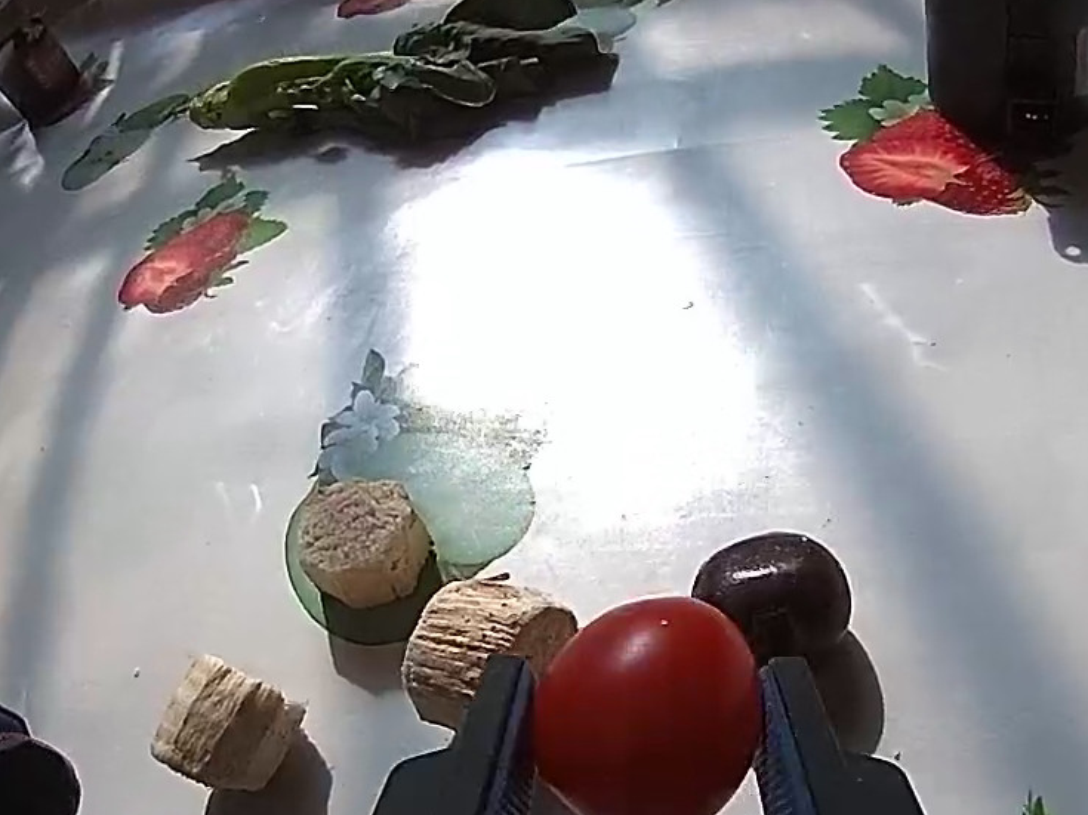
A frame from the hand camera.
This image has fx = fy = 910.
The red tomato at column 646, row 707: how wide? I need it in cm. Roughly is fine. around 3 centimetres
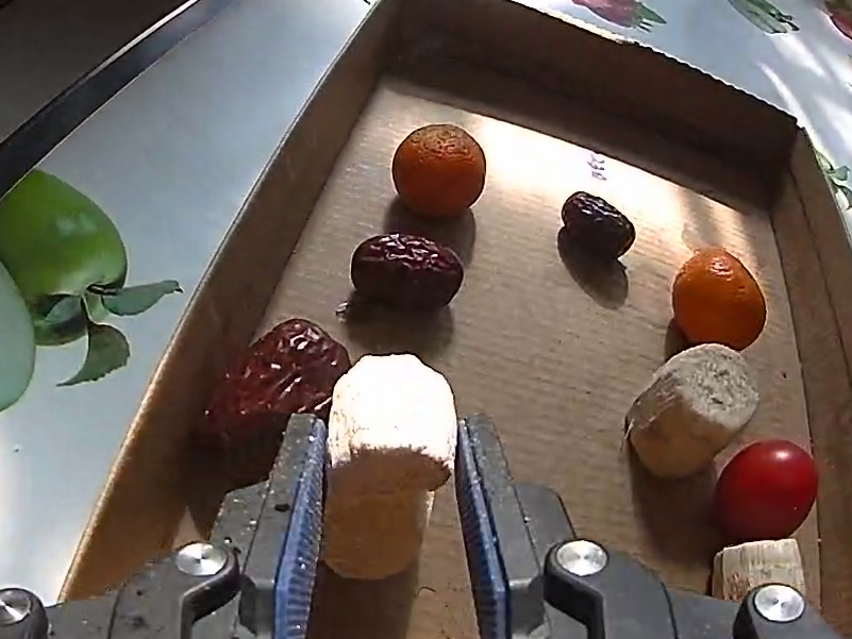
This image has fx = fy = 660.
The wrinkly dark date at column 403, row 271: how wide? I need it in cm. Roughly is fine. around 2 centimetres
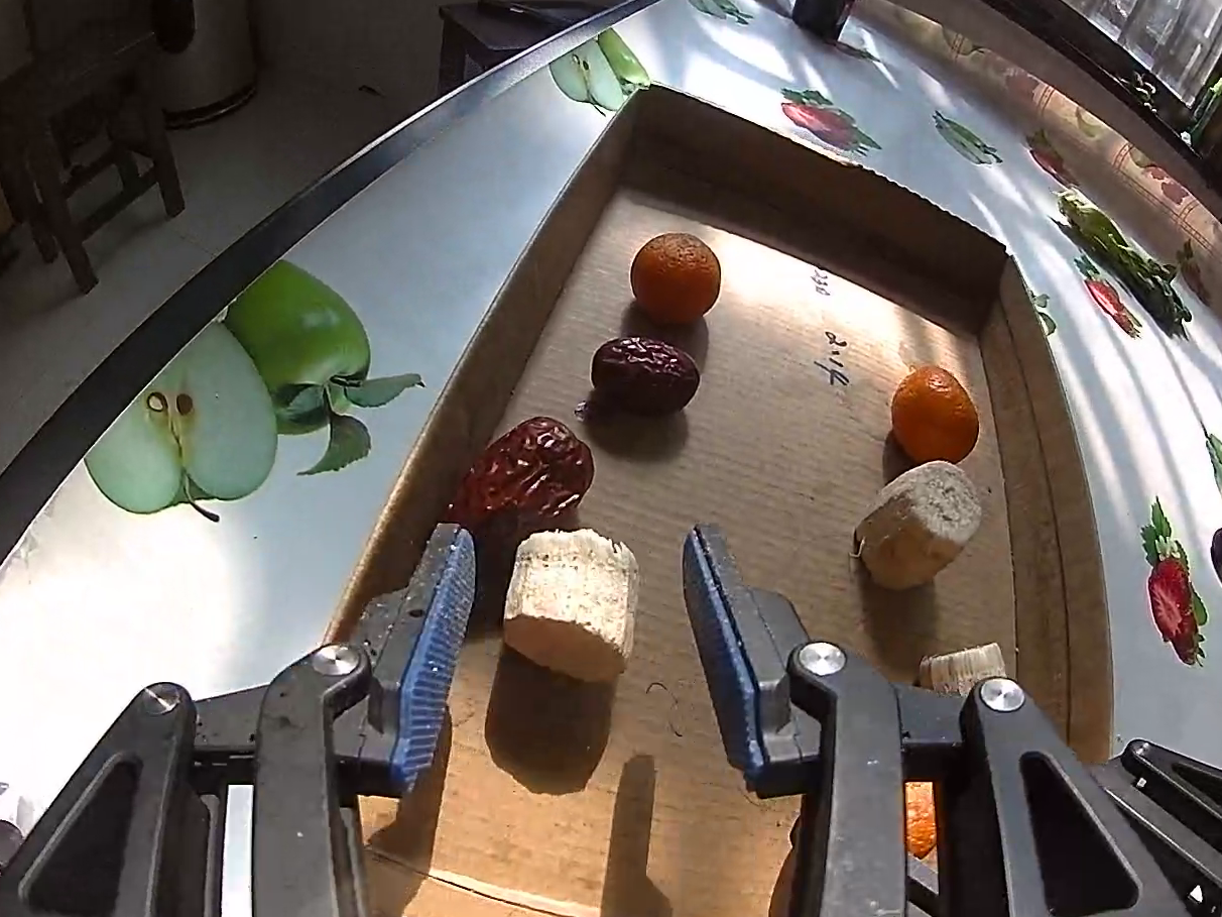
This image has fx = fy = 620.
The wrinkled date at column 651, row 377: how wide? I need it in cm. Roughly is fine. around 2 centimetres
